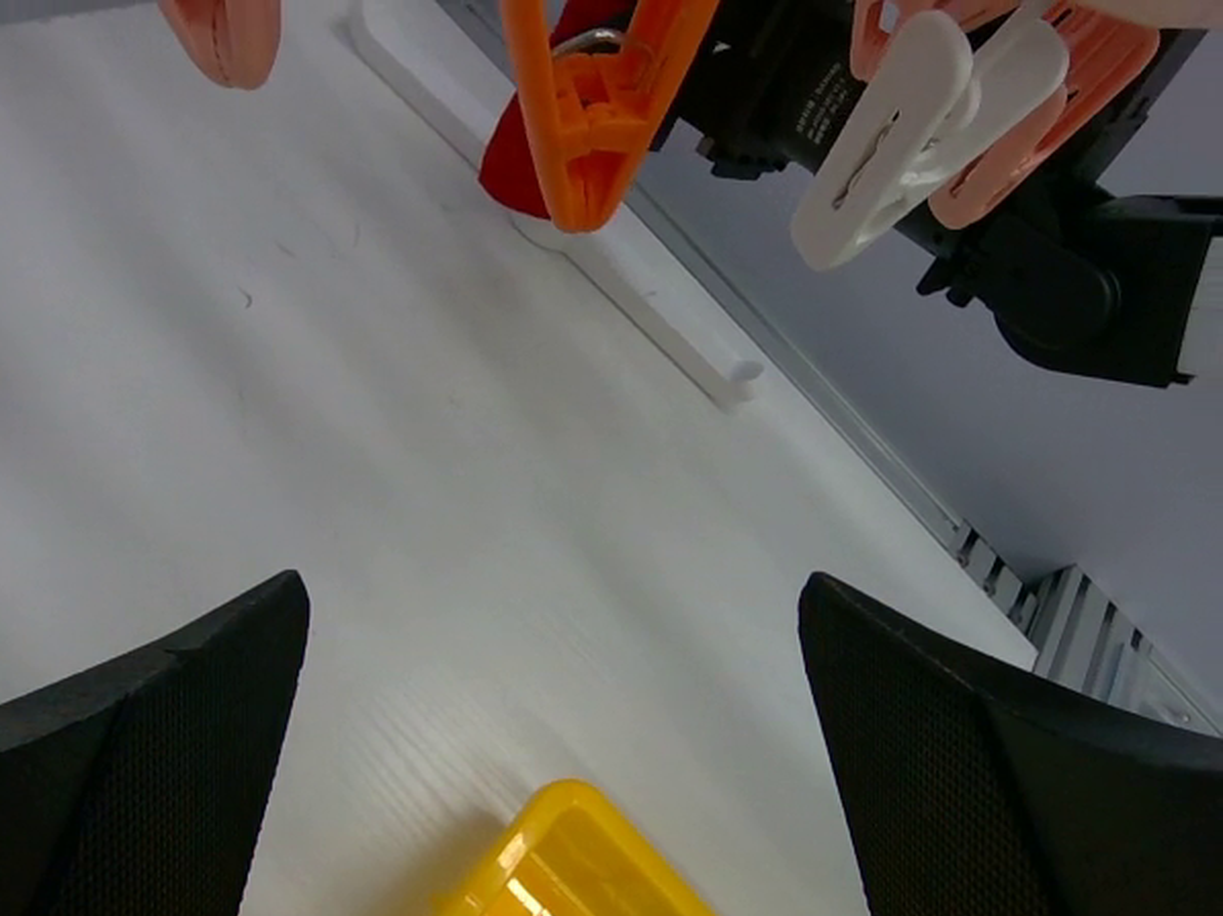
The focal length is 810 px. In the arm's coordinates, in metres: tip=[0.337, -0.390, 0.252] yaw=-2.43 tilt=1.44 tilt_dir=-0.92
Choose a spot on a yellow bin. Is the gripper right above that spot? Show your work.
Yellow bin: at (574, 902)
Spot straight below the gripper: (322, 809)
Offset right in the image ≈ 0.114 m
Offset up in the image ≈ -0.031 m
Image right, in the arm's axes = (cos(yaw), sin(yaw)) = (cos(-2.43), sin(-2.43)) = (-0.757, -0.653)
Image up, in the arm's axes = (-sin(yaw), cos(yaw)) = (0.653, -0.757)
Move = offset right × image right + offset up × image up = 0.114 × (-0.757, -0.653) + (-0.031) × (0.653, -0.757) = (-0.107, -0.051) m
Target = tip + move = (0.337, -0.390) + (-0.107, -0.051) = (0.230, -0.441) m
Distance to move = √((-0.107)² + (-0.051)²) = 0.119 m
Lined up (within 0.02 m)? 0.119 ≥ 0.02, so no
